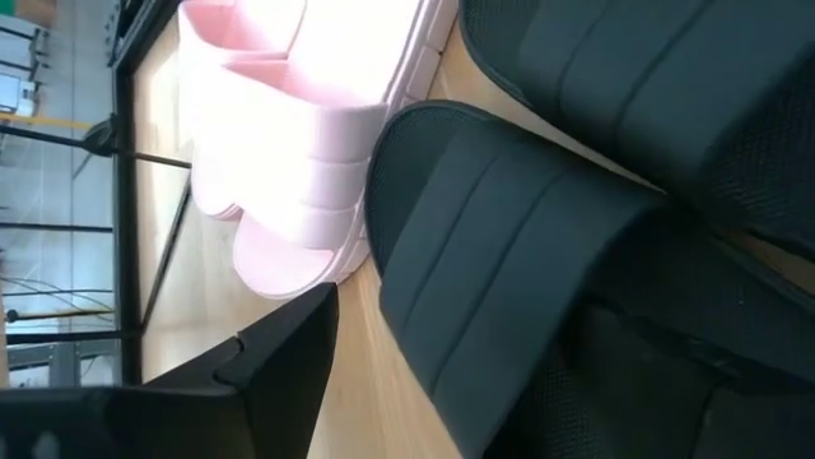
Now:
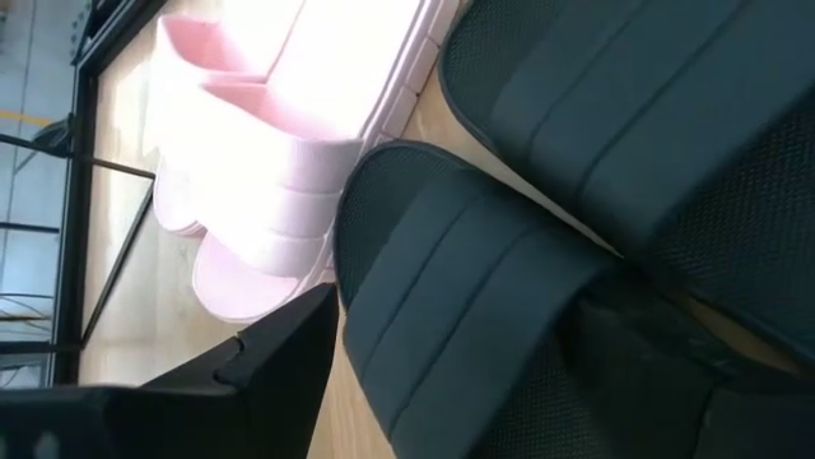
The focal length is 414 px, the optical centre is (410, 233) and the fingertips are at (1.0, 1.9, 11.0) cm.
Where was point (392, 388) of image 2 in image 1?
[429, 352]
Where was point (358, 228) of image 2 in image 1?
[388, 194]
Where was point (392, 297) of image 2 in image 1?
[425, 256]
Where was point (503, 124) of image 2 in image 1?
[530, 70]
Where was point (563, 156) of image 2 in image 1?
[596, 94]
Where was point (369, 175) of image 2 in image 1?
[396, 139]
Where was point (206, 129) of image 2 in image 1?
[233, 108]
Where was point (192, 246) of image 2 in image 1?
[231, 229]
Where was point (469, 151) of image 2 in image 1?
[497, 105]
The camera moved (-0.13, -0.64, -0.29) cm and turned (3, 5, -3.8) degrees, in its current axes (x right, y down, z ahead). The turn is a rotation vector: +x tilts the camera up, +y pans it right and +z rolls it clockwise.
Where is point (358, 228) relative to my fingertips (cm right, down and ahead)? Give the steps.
Match in image 1: (388, 194)
Lens distortion: small
Corrected for the turn = (388, 194) rotated by (-3, -5, 3.8) degrees = (354, 213)
Disparity in y = 213 - 228 = -15 px
Pixels from centre = 213 - 233 = -20 px
Depth = (focal length * move down - pixels from centre * move ahead) / disparity = (414 * (-0.64) - (-20) * (-0.29)) / (-15) = (-264.96 - 5.8) / (-15) = -270.76 / (-15) = 18.1 cm
Right of the camera = (x - centre x) * depth / focal length = (358 - 410) * 18.1 / 414 = -2.3 cm
Down from the camera = (y - centre y) * depth / focal length = (228 - 233) * 18.1 / 414 = -0.2 cm
Offset = (right, down, depth) - fingertips = (-2.3, -0.2, 18.1) - (1.0, 1.9, 11.0) = (-3.3, -2.1, 7.1) cm
Would closing now pinch that exact spot? no
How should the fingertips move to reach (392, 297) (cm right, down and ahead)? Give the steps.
Match in image 1: (425, 256)
Lens distortion: small
Corrected for the turn = (425, 256) rotated by (-3, -5, 3.8) degrees = (387, 278)
Disparity in y = 278 - 297 = -19 px
Pixels from centre = 278 - 233 = 45 px
Depth = (focal length * move down - pixels from centre * move ahead) / disparity = (414 * (-0.64) - 45 * (-0.29)) / (-19) = (-264.96 - (-13.05)) / (-19) = -251.91 / (-19) = 13.3 cm
Right of the camera = (x - centre x) * depth / focal length = (392 - 410) * 13.3 / 414 = -0.6 cm
Down from the camera = (y - centre y) * depth / focal length = (297 - 233) * 13.3 / 414 = 2.1 cm
Offset = (right, down, depth) - fingertips = (-0.6, 2.1, 13.3) - (1.0, 1.9, 11.0) = (-1.6, 0.2, 2.3) cm
Would closing now pinch that exact spot? no
